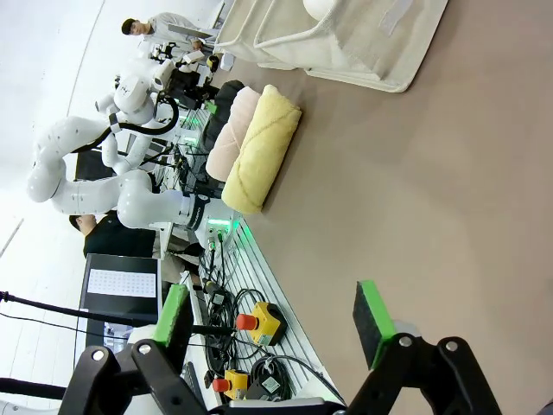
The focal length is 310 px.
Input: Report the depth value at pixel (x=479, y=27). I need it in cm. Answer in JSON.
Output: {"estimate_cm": 23.8}
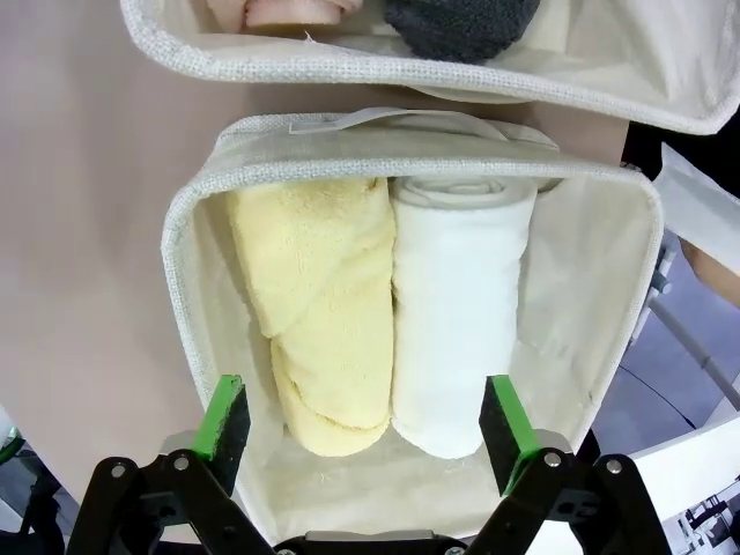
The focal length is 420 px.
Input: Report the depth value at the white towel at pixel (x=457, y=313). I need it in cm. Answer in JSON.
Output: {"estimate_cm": 21.9}
